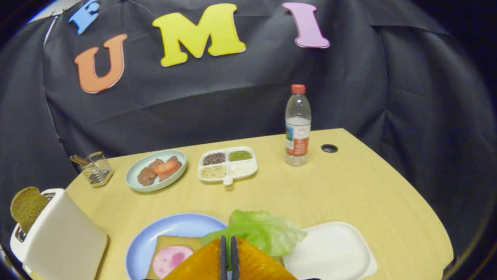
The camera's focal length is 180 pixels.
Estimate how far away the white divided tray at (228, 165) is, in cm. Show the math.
Physical span ≈ 16.4 cm
Edge pixels: (197, 171), (256, 162)
Apparent span = √((256 - 197)² + (171 - 162)²) = 60 px
Depth = focal length · physical span / apparent span = 180 · 16.4 / 60 = 49.2 cm
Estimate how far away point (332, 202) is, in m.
0.326
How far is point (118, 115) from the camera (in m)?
0.670
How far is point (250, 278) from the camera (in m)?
0.080
